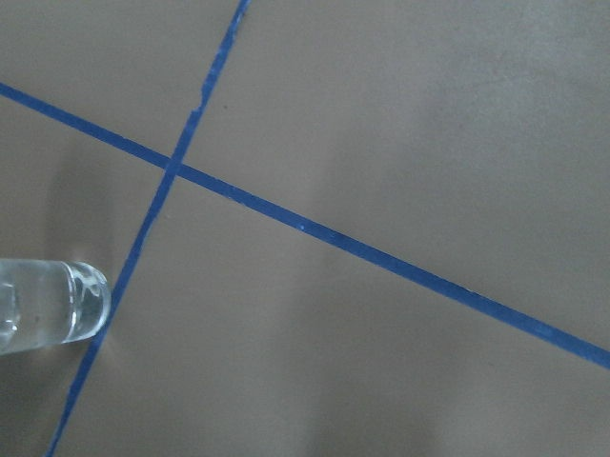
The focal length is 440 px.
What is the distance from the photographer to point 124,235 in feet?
1.132

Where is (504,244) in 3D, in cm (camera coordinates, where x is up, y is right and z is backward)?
(-1.1, 12.8, -28.4)

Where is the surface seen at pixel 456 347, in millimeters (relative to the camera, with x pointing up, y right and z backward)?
(-78, 97, -285)

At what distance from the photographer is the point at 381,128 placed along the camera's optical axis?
30.8 centimetres

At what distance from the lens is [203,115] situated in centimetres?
33.9

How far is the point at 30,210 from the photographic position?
367 millimetres

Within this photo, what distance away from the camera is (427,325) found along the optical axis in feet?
0.953

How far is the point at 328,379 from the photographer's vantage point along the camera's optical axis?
30.2 centimetres

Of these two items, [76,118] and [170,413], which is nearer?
[170,413]

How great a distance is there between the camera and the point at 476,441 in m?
0.278

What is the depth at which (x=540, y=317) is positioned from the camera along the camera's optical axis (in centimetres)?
27.6

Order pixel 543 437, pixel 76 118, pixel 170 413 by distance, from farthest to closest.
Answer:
pixel 76 118 → pixel 170 413 → pixel 543 437

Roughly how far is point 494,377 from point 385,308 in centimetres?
7.9

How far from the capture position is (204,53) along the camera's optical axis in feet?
1.125

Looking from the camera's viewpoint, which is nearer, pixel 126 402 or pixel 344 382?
pixel 344 382

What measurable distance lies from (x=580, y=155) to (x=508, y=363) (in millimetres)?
139

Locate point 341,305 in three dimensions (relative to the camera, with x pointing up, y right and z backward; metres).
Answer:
(-0.054, 0.024, -0.304)

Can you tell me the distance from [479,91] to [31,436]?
42.6 cm

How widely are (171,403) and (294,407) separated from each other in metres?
0.094

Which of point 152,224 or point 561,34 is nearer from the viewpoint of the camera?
point 561,34

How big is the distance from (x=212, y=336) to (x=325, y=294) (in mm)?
90

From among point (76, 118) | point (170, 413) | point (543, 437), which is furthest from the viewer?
point (76, 118)

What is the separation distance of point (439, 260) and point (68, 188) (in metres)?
0.296
